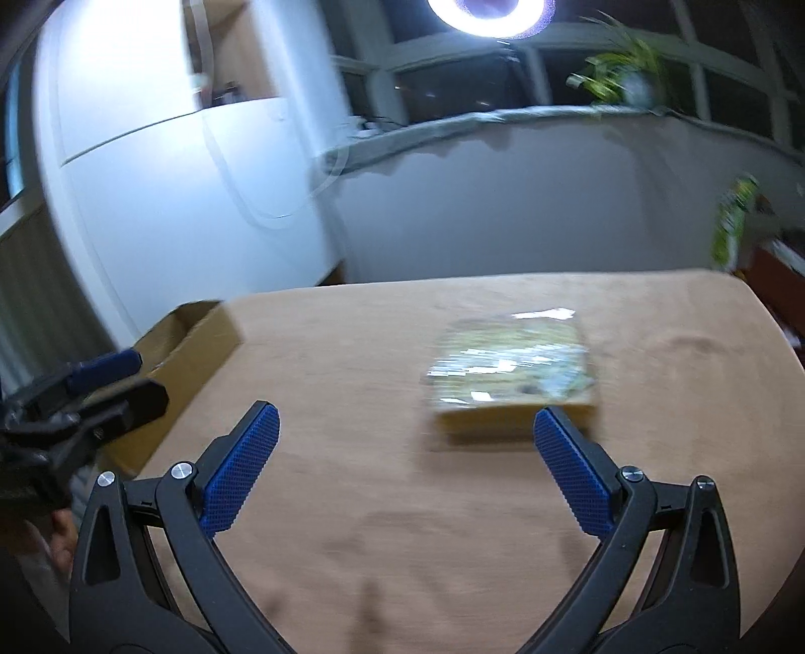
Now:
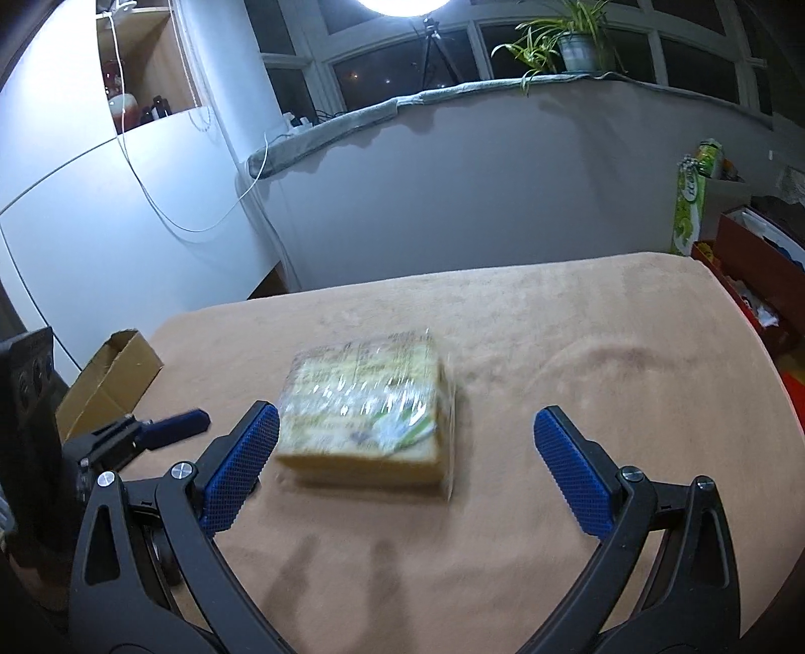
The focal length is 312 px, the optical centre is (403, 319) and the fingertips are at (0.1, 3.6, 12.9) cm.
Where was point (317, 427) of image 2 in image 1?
[483, 383]
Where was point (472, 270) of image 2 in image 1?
[569, 274]
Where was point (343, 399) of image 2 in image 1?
[508, 360]
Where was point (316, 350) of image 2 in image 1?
[470, 322]
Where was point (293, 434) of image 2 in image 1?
[457, 391]
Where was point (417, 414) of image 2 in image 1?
[576, 371]
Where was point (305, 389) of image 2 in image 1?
[464, 354]
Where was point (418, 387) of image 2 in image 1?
[573, 351]
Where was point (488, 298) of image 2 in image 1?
[589, 296]
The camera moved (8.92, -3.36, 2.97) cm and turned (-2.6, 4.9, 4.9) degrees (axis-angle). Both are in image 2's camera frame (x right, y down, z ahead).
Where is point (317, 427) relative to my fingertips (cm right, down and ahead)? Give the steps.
Same point in image 1: (483, 383)
Lens distortion: too large to triangulate
Depth ≈ 16.9 cm
Right of the camera ≈ -5.0 cm
Down from the camera ≈ 6.3 cm
Offset = (right, down, depth) − fingertips = (-5.0, 6.3, 16.9) − (0.1, 3.6, 12.9) = (-5.1, 2.7, 4.0) cm
Would the fingertips close on that exact spot? no
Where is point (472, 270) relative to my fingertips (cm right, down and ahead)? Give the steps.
Same point in image 1: (569, 274)
Lens distortion: too large to triangulate
Depth ≈ 30.4 cm
Right of the camera ≈ 6.9 cm
Down from the camera ≈ -4.8 cm
Offset = (right, down, depth) − fingertips = (6.9, -4.8, 30.4) − (0.1, 3.6, 12.9) = (6.8, -8.4, 17.5) cm
Would the fingertips close on that exact spot? no
